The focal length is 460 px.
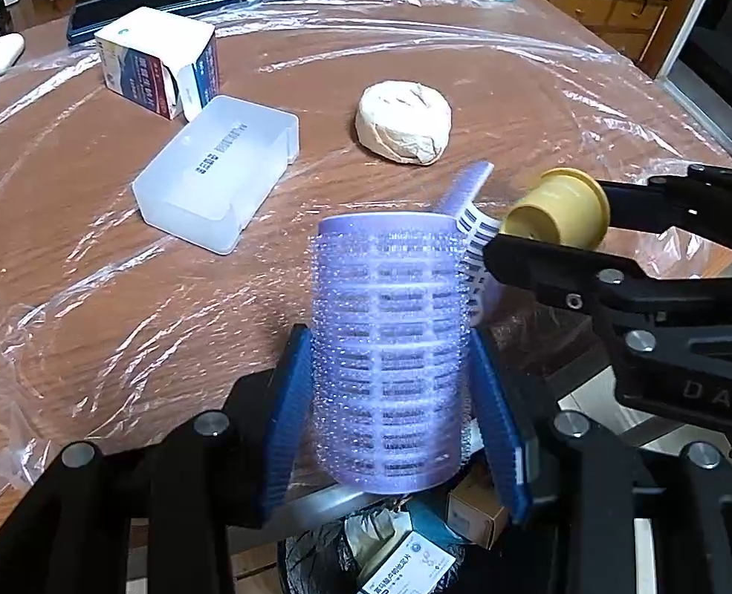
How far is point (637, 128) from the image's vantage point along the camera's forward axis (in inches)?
11.57

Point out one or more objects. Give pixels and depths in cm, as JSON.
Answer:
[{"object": "yellow cup", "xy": [557, 207], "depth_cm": 14.0}, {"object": "purple hair roller", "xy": [390, 348], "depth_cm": 10.2}]

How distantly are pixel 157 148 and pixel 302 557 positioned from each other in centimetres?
29.4

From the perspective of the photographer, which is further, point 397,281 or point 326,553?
point 326,553

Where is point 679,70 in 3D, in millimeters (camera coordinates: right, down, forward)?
(1983, -1356, 2106)

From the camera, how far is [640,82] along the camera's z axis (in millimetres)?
339

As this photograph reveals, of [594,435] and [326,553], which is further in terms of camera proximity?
[326,553]

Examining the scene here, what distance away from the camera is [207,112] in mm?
214

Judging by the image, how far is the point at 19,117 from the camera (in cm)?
23.4

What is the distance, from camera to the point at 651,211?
14.8 centimetres

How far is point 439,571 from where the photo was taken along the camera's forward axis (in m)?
0.359

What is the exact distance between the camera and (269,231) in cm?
21.2

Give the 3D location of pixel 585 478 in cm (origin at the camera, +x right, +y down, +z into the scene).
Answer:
(3.5, 3.1, 6.4)

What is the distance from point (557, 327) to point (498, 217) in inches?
2.65

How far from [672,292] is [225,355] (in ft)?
0.523

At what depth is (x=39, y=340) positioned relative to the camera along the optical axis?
0.167 m

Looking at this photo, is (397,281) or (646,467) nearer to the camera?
(646,467)

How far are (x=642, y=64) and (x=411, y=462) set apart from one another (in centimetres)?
267.9
